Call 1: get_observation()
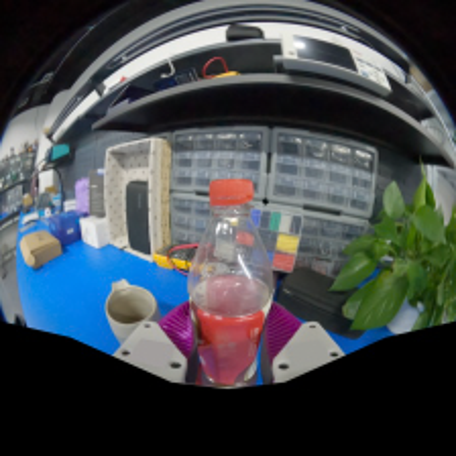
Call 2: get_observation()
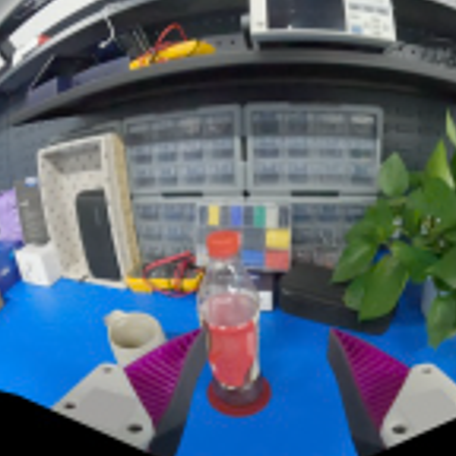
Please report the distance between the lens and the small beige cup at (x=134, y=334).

355 mm.

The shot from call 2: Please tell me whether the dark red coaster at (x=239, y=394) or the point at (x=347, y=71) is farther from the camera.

The point at (x=347, y=71).

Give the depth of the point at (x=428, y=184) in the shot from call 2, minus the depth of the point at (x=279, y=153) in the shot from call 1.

-81 mm.

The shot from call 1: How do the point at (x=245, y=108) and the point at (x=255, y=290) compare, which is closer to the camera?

The point at (x=255, y=290).

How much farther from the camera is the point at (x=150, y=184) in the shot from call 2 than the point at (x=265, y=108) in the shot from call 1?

232 mm.

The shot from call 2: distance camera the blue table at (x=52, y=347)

408 mm.

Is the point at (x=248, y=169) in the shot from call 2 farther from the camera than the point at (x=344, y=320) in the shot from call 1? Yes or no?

Yes.

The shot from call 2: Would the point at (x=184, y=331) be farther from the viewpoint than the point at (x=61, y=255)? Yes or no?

No.

